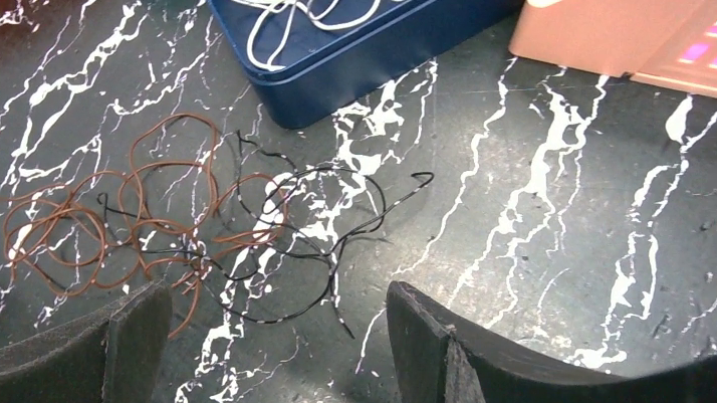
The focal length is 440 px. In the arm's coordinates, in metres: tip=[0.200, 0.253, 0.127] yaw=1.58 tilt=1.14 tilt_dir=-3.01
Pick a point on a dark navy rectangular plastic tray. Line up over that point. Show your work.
Dark navy rectangular plastic tray: pixel (340, 63)
Where the gripper would land: (330, 316)
Offset right in the picture: about 0.016 m
Offset up in the picture: about 0.134 m
Picture right, in the arm's axes = (cos(yaw), sin(yaw)) = (cos(1.58), sin(1.58)) = (-0.009, 1.000)
Picture up, in the arm's axes = (-sin(yaw), cos(yaw)) = (-1.000, -0.009)
Move = offset right * picture right + offset up * picture up = 0.016 * (-0.009, 1.000) + 0.134 * (-1.000, -0.009) = (-0.134, 0.015) m
Target = tip + move = (0.200, 0.253) + (-0.134, 0.015) = (0.066, 0.268) m
Distance to move = sqrt((-0.134)^2 + 0.015^2) = 0.135 m
Lined up already (within 0.02 m)? 0.135 >= 0.02, so no
